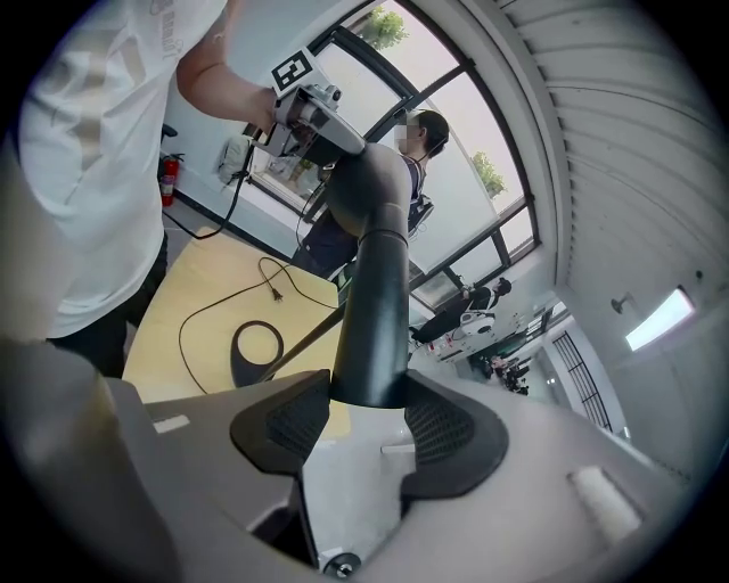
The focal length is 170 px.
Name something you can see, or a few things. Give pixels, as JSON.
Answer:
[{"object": "tube", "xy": [376, 308]}]

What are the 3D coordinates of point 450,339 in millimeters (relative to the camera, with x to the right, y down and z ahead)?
(1253, 768, 2376)

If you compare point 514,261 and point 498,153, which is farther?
point 514,261

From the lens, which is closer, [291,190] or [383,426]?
[383,426]

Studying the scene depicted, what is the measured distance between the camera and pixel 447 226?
187.4 centimetres

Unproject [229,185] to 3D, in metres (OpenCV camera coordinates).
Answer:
(-1.179, -0.892, 1.114)

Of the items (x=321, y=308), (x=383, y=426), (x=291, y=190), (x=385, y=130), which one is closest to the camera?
(x=321, y=308)

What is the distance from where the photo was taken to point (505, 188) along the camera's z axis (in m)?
1.531

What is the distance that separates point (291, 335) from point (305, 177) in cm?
165.8

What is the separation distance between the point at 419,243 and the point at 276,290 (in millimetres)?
1858

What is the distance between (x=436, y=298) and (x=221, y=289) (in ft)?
9.806

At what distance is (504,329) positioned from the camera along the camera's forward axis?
2.264m

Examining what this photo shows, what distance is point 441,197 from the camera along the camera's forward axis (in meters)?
1.629

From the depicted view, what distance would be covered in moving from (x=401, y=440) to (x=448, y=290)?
2278 mm

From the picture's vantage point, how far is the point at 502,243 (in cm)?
199.8

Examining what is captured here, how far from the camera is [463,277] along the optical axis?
2468mm

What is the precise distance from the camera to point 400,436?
1356 millimetres

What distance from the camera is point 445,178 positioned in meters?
1.483
